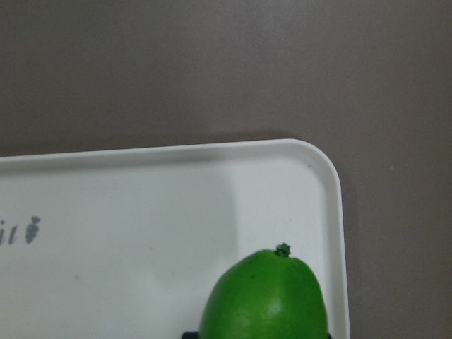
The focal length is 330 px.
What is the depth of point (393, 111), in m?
0.229
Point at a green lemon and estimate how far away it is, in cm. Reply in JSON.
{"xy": [267, 298], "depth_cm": 13.4}
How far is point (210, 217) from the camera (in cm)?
21.5
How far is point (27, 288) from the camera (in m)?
0.203
